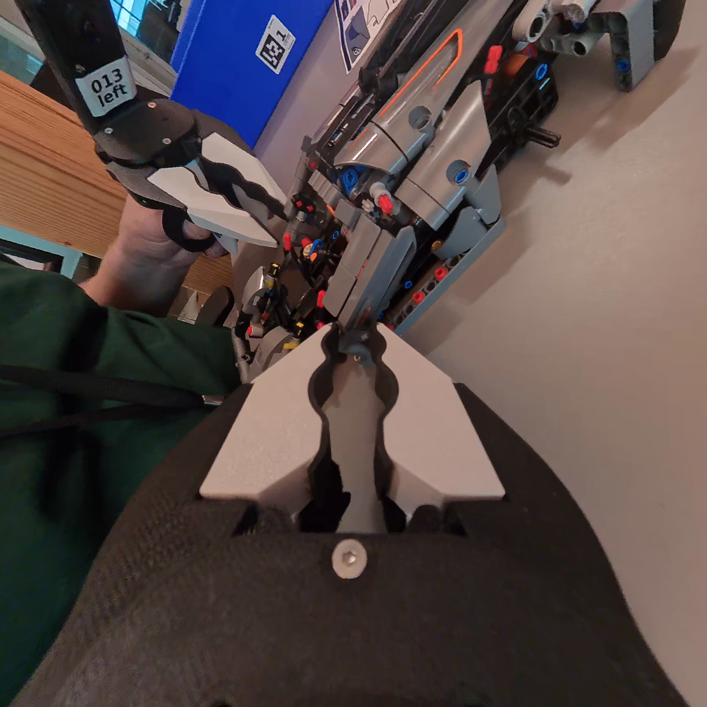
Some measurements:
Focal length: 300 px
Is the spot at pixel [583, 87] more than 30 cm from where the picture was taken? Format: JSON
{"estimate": false}
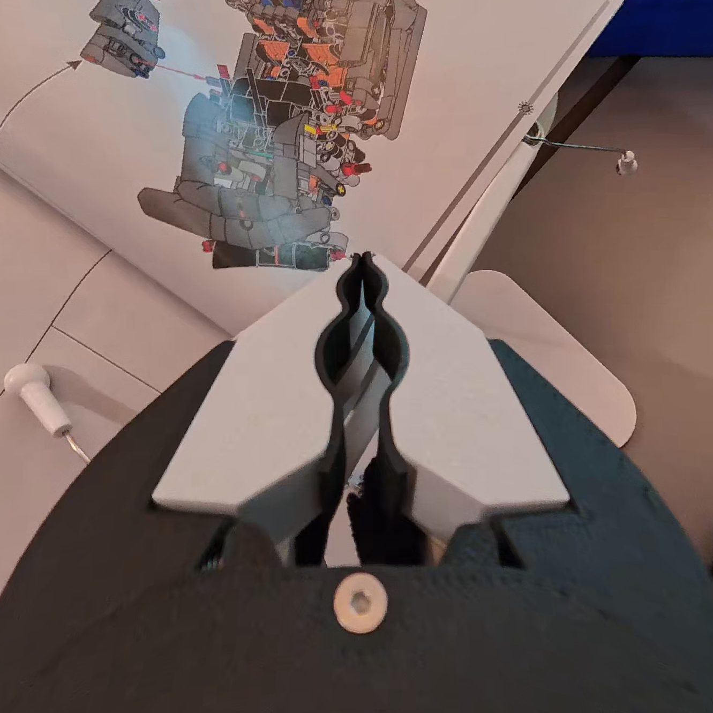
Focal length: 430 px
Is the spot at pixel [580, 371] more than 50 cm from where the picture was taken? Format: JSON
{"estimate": false}
